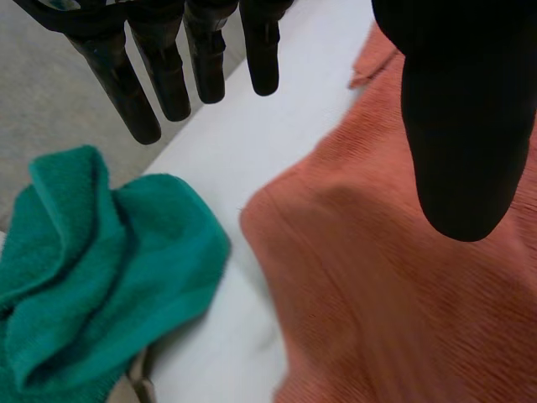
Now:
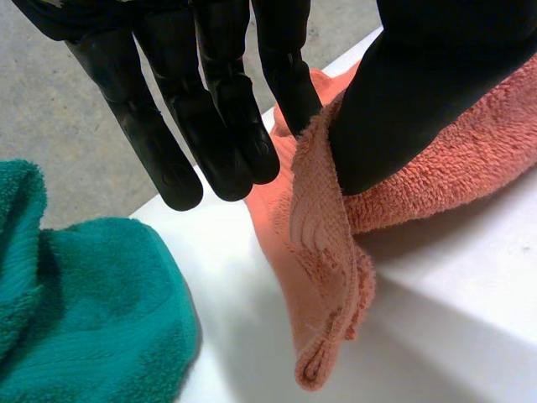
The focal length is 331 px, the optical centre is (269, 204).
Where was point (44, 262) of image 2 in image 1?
[119, 211]
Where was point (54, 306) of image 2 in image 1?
[133, 238]
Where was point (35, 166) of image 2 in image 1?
[95, 148]
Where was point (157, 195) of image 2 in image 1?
[169, 146]
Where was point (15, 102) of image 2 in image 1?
[30, 83]
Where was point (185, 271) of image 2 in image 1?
[210, 205]
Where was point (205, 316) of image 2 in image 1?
[231, 231]
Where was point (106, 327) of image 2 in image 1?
[169, 247]
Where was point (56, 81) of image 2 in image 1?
[60, 58]
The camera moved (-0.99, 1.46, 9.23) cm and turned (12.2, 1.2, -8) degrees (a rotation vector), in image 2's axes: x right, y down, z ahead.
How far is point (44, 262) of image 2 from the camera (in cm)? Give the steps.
In image 1: (119, 211)
Lens distortion: small
With the camera's turn undone = (119, 211) rotated by (-12.2, -1.2, 8) degrees = (103, 261)
Parallax in x = 103 − 44 = 59 px
Pixels from centre = 103 − 269 = -166 px
Depth = (focal length × move right − pixels from centre × move ahead) / parallax = (331 × (-0.99) − (-166) × 9.23) / 59 = (-327.69 − (-1532.18)) / 59 = 1204.49 / 59 = 20.4 cm
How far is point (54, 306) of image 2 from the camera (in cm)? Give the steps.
In image 1: (133, 238)
Lens distortion: small
With the camera's turn undone = (133, 238) rotated by (-12.2, -1.2, 8) degrees = (111, 291)
Parallax in x = 111 − 54 = 57 px
Pixels from centre = 111 − 269 = -158 px
Depth = (focal length × move right − pixels from centre × move ahead) / parallax = (331 × (-0.99) − (-158) × 9.23) / 57 = (-327.69 − (-1458.34)) / 57 = 1130.65 / 57 = 19.8 cm
